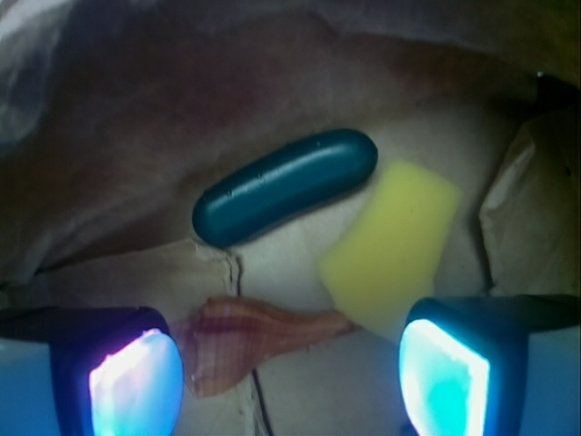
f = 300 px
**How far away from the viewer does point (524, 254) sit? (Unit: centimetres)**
11

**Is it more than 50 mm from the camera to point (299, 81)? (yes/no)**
Yes

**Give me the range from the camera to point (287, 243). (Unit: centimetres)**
13

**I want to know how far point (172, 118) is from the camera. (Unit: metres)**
0.10

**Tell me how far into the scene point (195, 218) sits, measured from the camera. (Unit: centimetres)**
11

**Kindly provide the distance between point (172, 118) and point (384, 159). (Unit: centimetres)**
8

